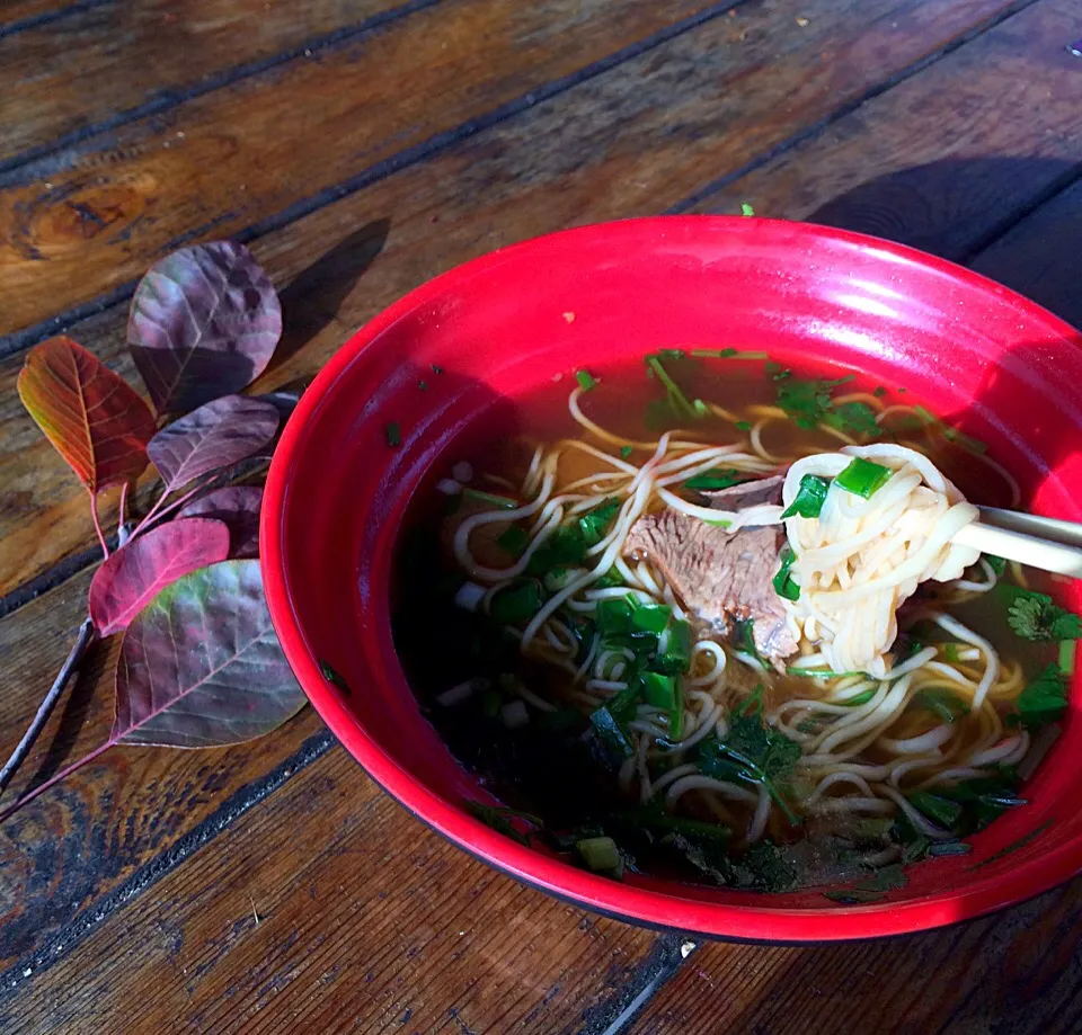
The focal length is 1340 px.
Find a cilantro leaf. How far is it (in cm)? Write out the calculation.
Pixel: (752, 756)
Edges: (700, 741), (790, 774)
Apparent size = √((790 - 700)² + (774 - 741)²) = 96 px
Actual size ≈ 2.3 cm
Depth = focal length × actual size / apparent size = 1340 × 2.3 / 96 = 32.1 cm
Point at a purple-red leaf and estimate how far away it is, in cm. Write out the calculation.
Pixel: (204, 665)
Edges: (143, 743), (260, 577)
Apparent size = √((260 - 143)² + (743 - 577)²) = 203 px
Actual size ≈ 4.6 cm
Depth = focal length × actual size / apparent size = 1340 × 4.6 / 203 = 30.4 cm
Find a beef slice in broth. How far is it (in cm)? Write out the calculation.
Pixel: (721, 565)
Edges: (667, 509), (796, 649)
Apparent size = √((796 - 667)² + (649 - 509)²) = 190 px
Actual size ≈ 4.8 cm
Depth = focal length × actual size / apparent size = 1340 × 4.8 / 190 = 33.9 cm
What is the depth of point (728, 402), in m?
0.364
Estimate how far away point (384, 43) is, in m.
0.463
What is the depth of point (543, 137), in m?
0.431
